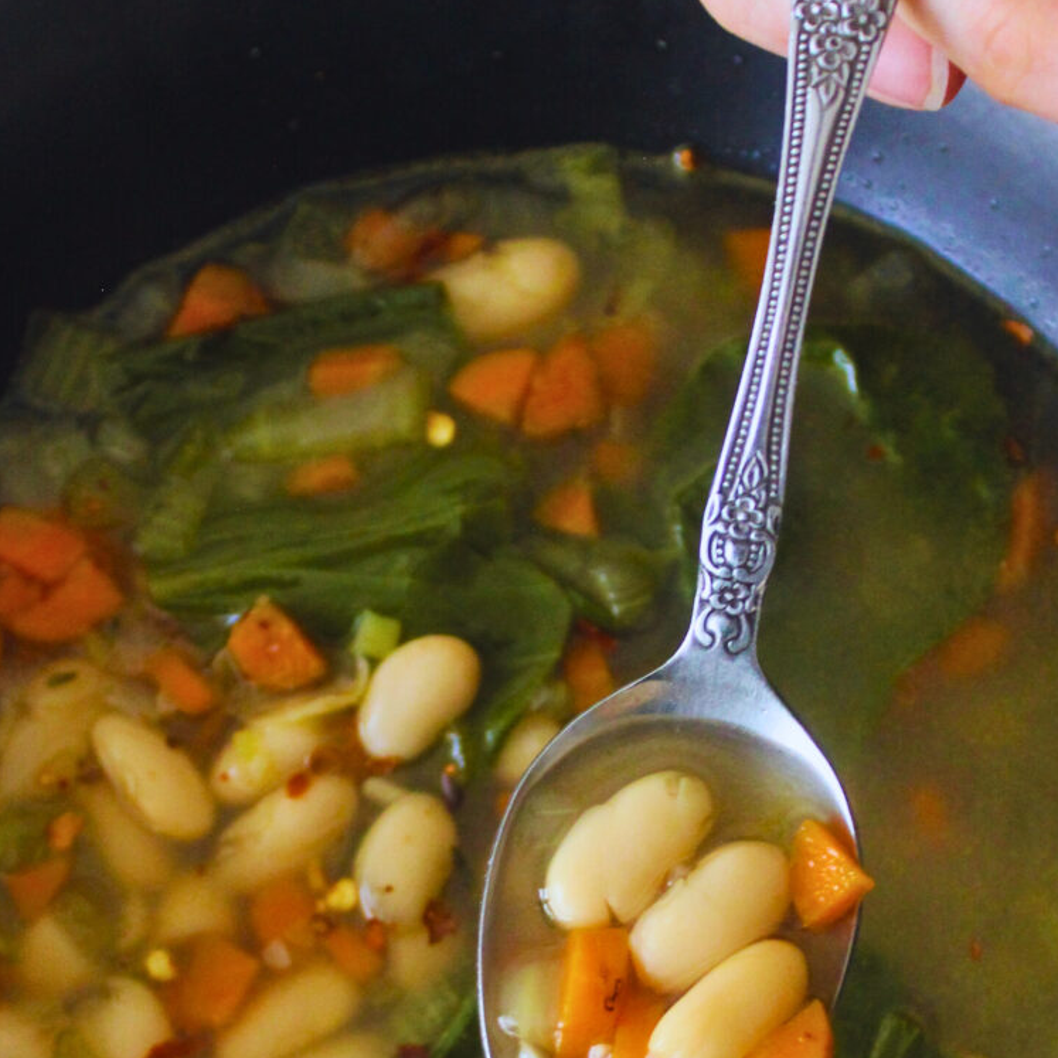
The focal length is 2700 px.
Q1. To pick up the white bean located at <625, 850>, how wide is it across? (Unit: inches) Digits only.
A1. 0.4

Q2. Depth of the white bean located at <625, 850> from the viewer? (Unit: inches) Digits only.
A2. 10.2

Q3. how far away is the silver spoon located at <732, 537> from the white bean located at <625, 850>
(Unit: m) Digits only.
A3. 0.032

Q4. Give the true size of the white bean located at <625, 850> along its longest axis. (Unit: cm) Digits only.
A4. 1.9

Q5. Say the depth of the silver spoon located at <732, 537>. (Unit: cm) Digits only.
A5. 26.1

